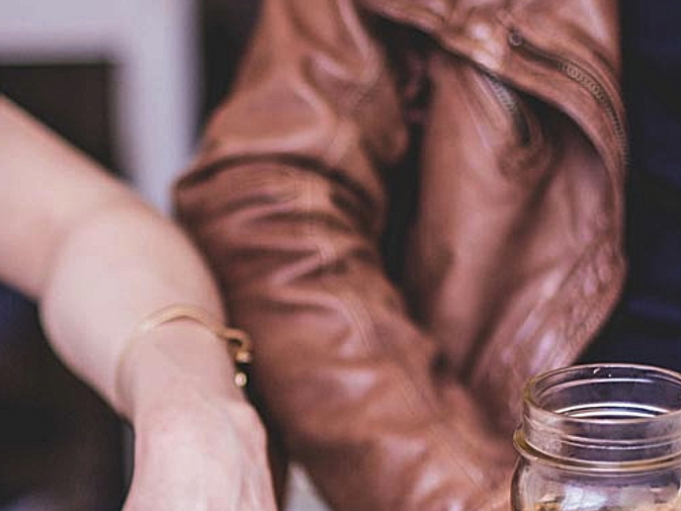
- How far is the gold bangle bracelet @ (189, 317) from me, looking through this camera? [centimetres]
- Roughly 104.9cm.
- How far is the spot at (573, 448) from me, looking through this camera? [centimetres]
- Roughly 85.9cm.
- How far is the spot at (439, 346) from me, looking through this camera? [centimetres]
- Roughly 110.7cm.
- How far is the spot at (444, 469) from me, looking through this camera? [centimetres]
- Roughly 105.9cm.
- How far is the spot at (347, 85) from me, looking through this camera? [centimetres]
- Roughly 110.4cm.
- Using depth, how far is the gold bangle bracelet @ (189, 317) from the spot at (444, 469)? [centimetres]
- Roughly 12.1cm.
